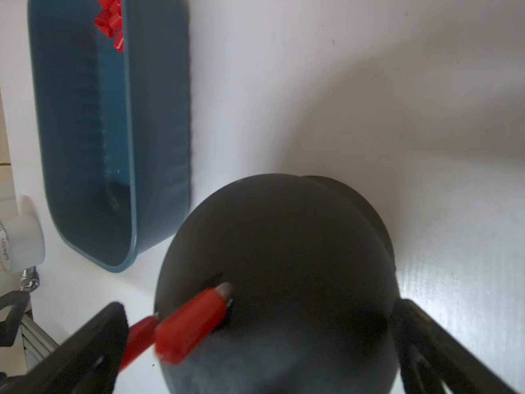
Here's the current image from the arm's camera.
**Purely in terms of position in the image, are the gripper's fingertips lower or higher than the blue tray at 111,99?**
lower

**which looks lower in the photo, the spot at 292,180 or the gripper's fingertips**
the gripper's fingertips

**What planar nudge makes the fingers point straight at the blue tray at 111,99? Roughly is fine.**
17 cm to the left, 1 cm up

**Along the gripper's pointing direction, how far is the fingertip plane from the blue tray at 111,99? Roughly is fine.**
approx. 25 cm

